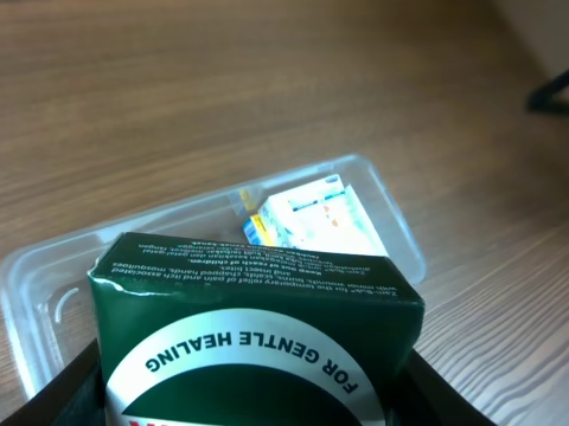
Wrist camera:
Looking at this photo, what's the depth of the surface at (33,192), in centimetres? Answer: 32.8 cm
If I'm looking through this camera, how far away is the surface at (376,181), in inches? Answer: 14.2 in
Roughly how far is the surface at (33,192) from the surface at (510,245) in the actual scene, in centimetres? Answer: 58.7 cm
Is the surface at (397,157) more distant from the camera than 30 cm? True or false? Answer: True
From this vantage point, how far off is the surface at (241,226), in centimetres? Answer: 39.6 cm
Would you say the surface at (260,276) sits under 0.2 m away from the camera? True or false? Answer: True
